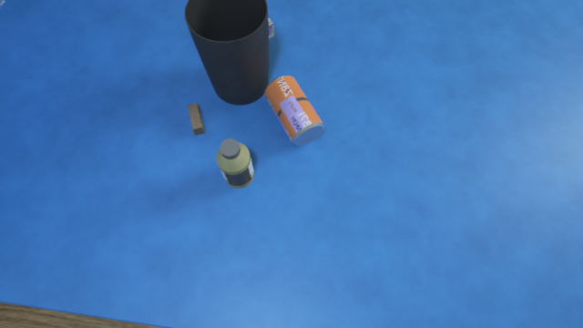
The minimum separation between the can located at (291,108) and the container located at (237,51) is 1.3 cm.
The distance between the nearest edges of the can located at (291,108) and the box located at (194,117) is 12.8 cm.
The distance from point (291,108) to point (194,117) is 18.7 cm.
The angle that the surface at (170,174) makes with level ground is 0 deg.
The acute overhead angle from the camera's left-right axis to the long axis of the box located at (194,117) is 74 deg.
